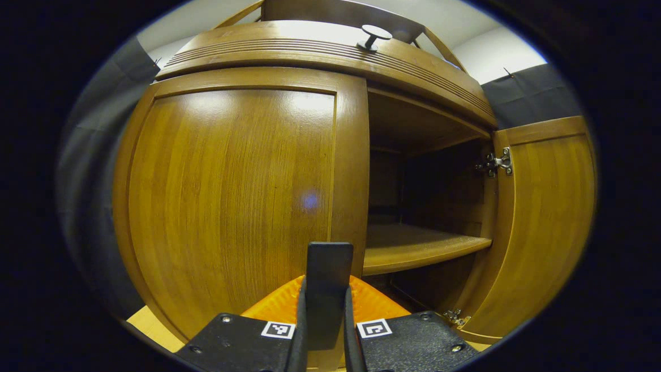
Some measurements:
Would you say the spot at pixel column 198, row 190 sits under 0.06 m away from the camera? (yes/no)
no

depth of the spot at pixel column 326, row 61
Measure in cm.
13.0 cm

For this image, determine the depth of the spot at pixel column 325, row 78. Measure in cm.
13.5 cm

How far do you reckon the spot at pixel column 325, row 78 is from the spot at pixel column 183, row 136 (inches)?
5.3 in

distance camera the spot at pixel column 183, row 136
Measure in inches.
4.2 in

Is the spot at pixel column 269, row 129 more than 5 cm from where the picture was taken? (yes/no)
yes

